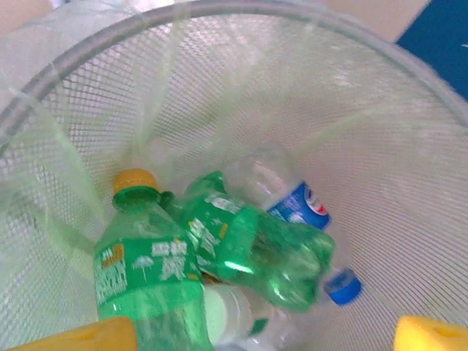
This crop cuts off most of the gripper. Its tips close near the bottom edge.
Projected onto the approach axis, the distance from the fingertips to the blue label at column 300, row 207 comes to 7 inches.
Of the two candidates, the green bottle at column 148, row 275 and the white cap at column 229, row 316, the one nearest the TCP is the green bottle.
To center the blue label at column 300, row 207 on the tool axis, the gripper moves 1 inch right and 2 inches down.
